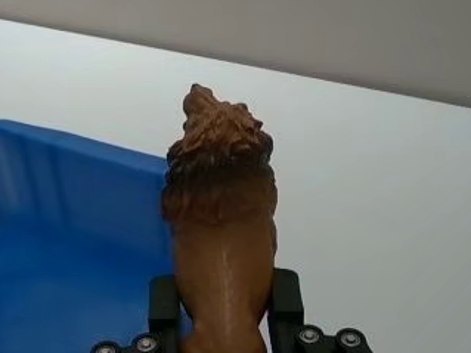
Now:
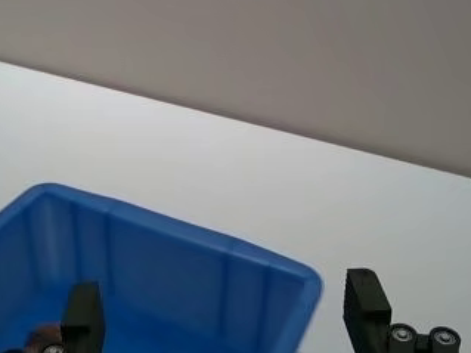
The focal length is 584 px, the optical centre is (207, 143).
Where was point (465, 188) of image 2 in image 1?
[422, 109]
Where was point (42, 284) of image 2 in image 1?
[2, 215]
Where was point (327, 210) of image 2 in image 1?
[282, 137]
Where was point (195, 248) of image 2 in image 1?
[132, 171]
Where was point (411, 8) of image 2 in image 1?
out of view
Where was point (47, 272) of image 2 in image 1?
[7, 204]
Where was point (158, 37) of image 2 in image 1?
out of view
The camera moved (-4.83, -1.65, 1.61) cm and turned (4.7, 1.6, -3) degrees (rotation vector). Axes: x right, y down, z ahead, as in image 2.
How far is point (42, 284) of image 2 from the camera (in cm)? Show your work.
Same point in image 1: (2, 215)
Lens distortion: small
With the camera's turn undone = (2, 215) rotated by (-4.7, -1.6, 3) degrees = (-24, 254)
Disparity in x = -24 − 42 = -66 px
Pixels from centre = -24 − 207 = -231 px
Depth = (focal length × move right − pixels from centre × move ahead) / disparity = (584 × (-4.83) − (-231) × 1.61) / (-66) = (-2820.72 − (-371.91)) / (-66) = -2448.81 / (-66) = 37.1 cm
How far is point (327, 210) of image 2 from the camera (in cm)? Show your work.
Same point in image 1: (282, 137)
Lens distortion: small
With the camera's turn undone = (282, 137) rotated by (-4.7, -1.6, 3) degrees = (265, 188)
Disparity in x = 265 − 327 = -62 px
Pixels from centre = 265 − 207 = 58 px
Depth = (focal length × move right − pixels from centre × move ahead) / disparity = (584 × (-4.83) − 58 × 1.61) / (-62) = (-2820.72 − 93.38) / (-62) = -2914.1 / (-62) = 47.0 cm
